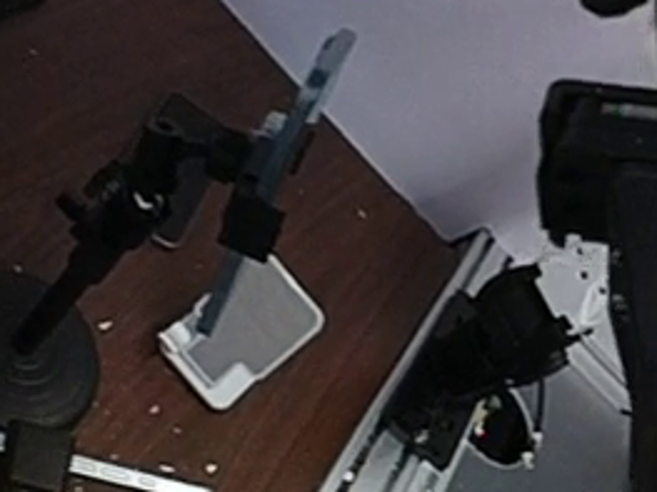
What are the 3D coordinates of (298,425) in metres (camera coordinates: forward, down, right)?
(0.612, 0.131, -0.024)

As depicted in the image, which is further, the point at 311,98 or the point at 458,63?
the point at 458,63

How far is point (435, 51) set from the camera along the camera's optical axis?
0.811 m

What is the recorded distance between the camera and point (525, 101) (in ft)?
2.602

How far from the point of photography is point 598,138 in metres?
0.196

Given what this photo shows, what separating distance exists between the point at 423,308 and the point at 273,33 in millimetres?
318

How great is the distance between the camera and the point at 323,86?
1.183ft

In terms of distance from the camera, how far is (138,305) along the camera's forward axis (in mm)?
584

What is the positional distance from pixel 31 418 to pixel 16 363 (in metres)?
0.034

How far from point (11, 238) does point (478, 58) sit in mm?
473

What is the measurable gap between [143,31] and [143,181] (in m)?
0.404

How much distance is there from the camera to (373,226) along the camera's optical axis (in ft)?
2.606

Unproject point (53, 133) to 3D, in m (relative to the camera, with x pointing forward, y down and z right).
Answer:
(0.614, -0.080, -0.210)

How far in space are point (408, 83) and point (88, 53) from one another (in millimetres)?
327

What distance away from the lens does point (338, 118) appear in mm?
892

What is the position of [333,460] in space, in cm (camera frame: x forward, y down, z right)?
(61.1, 15.8, 0.0)

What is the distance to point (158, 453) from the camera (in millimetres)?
530

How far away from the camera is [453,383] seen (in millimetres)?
697

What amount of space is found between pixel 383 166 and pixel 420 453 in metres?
0.343
